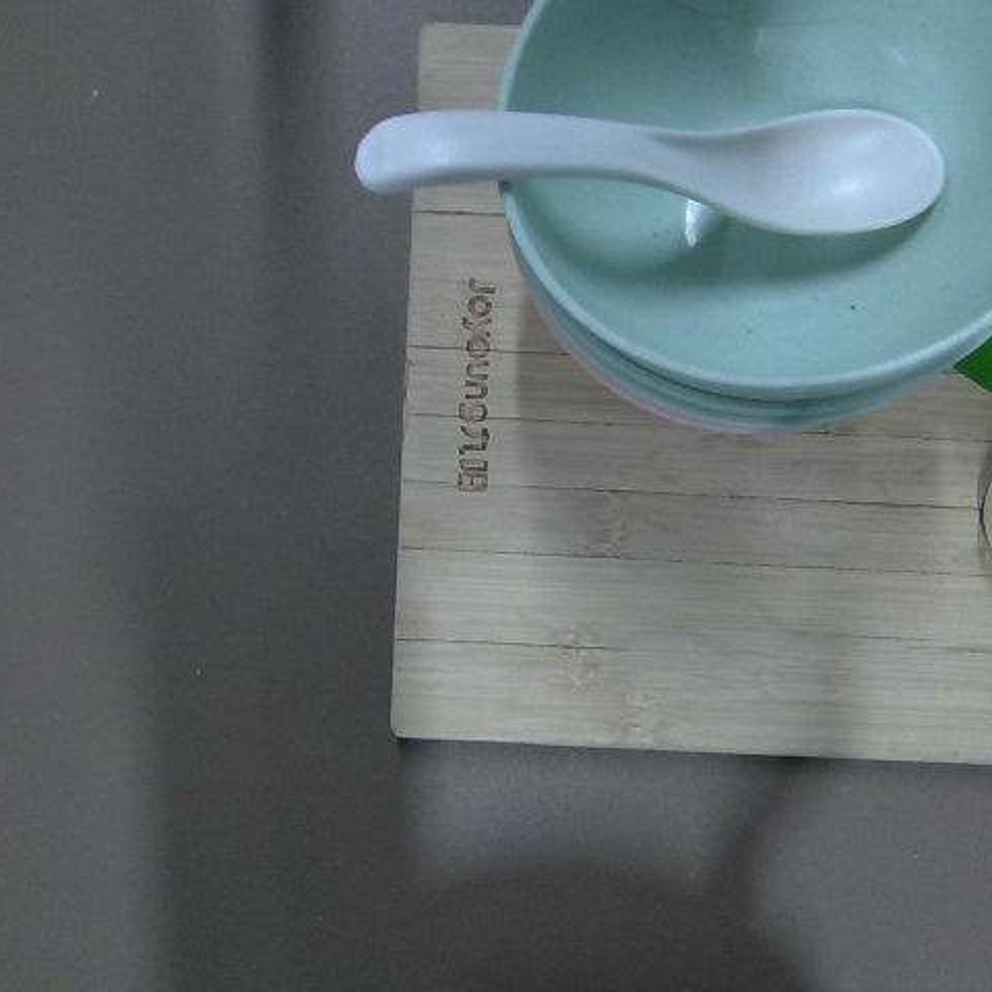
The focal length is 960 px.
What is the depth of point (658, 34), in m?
0.25
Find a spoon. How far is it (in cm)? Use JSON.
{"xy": [804, 187], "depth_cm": 24.9}
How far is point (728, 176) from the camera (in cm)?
24.4
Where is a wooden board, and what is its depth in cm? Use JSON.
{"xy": [703, 621], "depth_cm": 31.9}
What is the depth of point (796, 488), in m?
0.32
